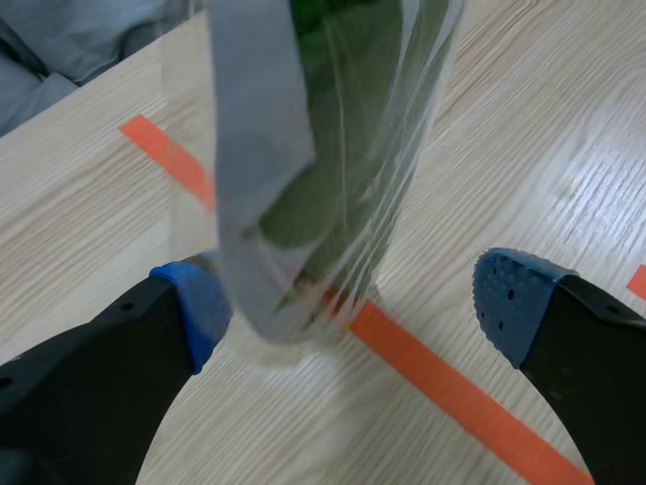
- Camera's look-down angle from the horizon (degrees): 61 deg
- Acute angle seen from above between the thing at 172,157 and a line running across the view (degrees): 44 deg
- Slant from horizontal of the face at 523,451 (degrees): 0 deg
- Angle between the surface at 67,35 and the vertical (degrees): 20 deg
